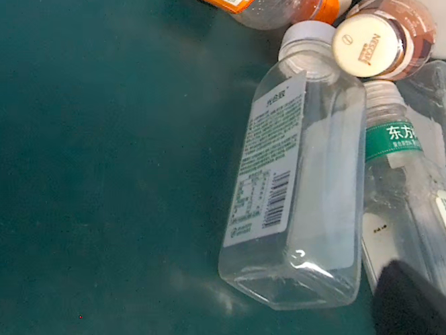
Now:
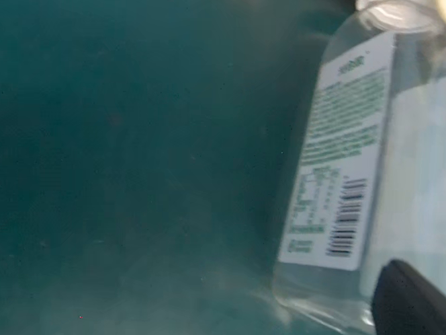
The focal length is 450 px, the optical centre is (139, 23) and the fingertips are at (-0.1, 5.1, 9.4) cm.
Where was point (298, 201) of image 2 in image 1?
[238, 200]
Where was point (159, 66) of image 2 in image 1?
[131, 92]
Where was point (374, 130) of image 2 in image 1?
[294, 140]
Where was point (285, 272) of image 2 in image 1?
[229, 253]
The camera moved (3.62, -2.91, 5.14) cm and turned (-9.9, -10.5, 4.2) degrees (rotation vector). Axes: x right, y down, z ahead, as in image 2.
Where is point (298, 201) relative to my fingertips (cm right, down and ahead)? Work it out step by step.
In image 1: (238, 200)
Lens distortion: small
Without the rotation = (238, 200) rotated by (9.9, 10.5, -4.2) degrees = (332, 112)
Parallax in y = 112 − 201 = -89 px
Pixels from centre = 112 − 23 = 89 px
Depth = (focal length × move down − pixels from centre × move ahead) / parallax = (450 × (-2.91) − 89 × 5.14) / (-89) = (-1309.5 − 457.46) / (-89) = -1766.96 / (-89) = 19.9 cm
Right of the camera ≈ 7.1 cm
Down from the camera ≈ 7.3 cm
Offset = (right, down, depth) − fingertips = (7.1, 7.3, 19.9) − (-0.1, 5.1, 9.4) = (7.2, 2.2, 10.5) cm
Between the fingers? no
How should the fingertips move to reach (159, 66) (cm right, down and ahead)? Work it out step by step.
In image 1: (131, 92)
Lens distortion: small
Without the rotation = (131, 92) rotated by (9.9, 10.5, -4.2) degrees = (216, 11)
Parallax in x = 216 − 159 = 57 px
Pixels from centre = 216 − 139 = 77 px
Depth = (focal length × move right − pixels from centre × move ahead) / parallax = (450 × 3.62 − 77 × 5.14) / 57 = (1629 − 395.78) / 57 = 1233.22 / 57 = 21.6 cm
Right of the camera ≈ 1.0 cm
Down from the camera ≈ 1.9 cm
Offset = (right, down, depth) − fingertips = (1.0, 1.9, 21.6) − (-0.1, 5.1, 9.4) = (1.1, -3.2, 12.2) cm
Between the fingers? no
